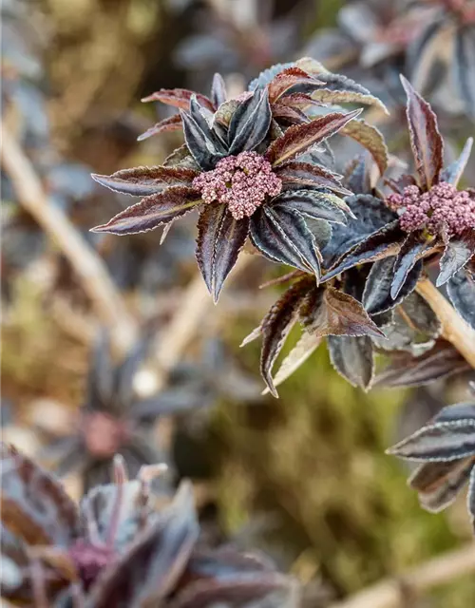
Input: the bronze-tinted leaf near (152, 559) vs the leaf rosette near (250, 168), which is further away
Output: the bronze-tinted leaf
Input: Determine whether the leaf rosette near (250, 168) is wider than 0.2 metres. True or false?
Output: false
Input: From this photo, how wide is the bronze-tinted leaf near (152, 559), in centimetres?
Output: about 2.2 centimetres
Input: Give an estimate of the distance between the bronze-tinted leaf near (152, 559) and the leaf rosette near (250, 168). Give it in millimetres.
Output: about 166 millimetres
